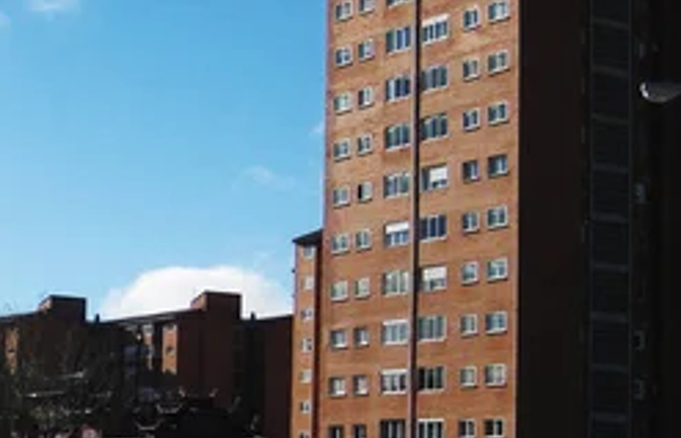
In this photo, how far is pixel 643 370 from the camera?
81.6 meters

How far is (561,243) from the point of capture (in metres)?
76.7

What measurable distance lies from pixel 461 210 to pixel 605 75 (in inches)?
422

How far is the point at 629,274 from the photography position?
264ft

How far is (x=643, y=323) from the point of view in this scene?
270 feet

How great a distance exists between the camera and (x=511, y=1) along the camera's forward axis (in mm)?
77368

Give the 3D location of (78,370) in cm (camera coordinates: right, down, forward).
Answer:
(-1248, 724, 7005)

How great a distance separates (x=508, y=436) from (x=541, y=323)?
592cm

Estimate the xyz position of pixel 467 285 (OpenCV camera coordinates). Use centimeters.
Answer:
(640, 341, 7708)

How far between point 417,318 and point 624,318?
35.3 ft

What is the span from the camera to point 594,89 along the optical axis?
80070 millimetres

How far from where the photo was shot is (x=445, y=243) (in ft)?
257

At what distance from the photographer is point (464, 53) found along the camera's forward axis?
78.8 metres

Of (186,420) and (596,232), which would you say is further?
(596,232)

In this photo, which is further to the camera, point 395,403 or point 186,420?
point 395,403

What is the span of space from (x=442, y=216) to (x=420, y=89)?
703 cm

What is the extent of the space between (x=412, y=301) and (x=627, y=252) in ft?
37.7

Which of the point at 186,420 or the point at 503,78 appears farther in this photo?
the point at 503,78

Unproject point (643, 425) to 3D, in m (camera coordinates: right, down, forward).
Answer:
(15.93, 10.99, 80.64)

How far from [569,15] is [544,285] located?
14.1 metres

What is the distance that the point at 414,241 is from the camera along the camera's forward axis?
7975cm
